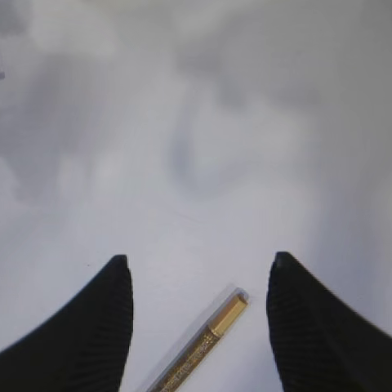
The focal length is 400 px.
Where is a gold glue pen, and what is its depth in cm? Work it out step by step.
Location: (205, 346)
Edges: (193, 339), (209, 352)
Size in the image = √((209 - 193)² + (352 - 339)²) = 21 px
Real size ≈ 1.5 cm
Depth = focal length × real size / size in the image = 400 × 1.5 / 21 = 28.6 cm
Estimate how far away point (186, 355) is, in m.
0.31
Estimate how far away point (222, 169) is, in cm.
29.7
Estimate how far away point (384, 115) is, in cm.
28.3
